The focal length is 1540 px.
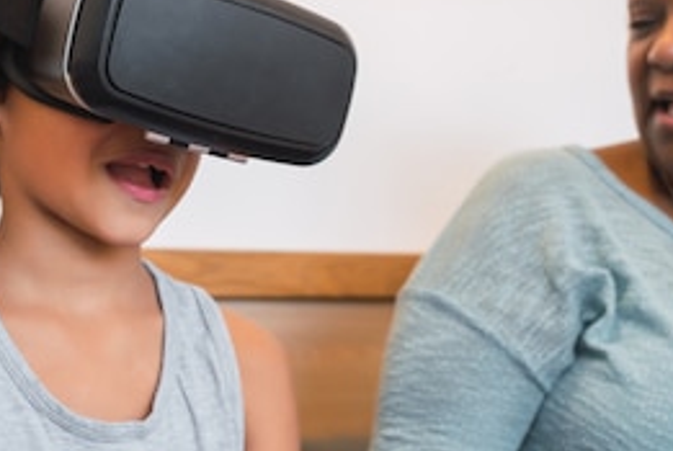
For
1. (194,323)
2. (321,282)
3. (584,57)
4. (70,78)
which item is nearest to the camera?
(70,78)

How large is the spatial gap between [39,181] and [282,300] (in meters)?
0.72

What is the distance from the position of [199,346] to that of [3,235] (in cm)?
16

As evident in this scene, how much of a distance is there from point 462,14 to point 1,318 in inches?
41.5

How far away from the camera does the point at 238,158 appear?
963mm

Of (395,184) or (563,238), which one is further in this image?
(395,184)

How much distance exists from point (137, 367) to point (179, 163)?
0.48ft

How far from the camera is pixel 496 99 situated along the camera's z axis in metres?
1.96

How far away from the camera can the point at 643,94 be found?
4.59ft

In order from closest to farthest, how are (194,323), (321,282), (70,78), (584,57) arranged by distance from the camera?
(70,78), (194,323), (321,282), (584,57)

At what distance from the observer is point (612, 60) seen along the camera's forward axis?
6.79ft

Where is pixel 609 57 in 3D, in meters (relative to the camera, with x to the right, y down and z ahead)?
(0.37, -0.22, 2.07)

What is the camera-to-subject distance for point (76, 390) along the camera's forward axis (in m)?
1.02

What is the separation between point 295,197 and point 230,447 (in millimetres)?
741

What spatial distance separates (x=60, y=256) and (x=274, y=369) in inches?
7.4

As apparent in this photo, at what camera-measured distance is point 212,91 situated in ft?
2.95

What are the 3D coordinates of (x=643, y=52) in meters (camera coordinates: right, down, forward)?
(0.28, -0.16, 1.41)

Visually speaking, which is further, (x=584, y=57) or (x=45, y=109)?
(x=584, y=57)

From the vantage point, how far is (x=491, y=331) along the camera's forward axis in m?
1.22

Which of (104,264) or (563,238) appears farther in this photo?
(563,238)

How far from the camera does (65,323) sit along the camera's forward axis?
3.40 ft

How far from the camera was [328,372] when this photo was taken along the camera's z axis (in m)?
1.74

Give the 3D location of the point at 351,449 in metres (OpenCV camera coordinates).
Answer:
(0.02, 0.23, 1.55)
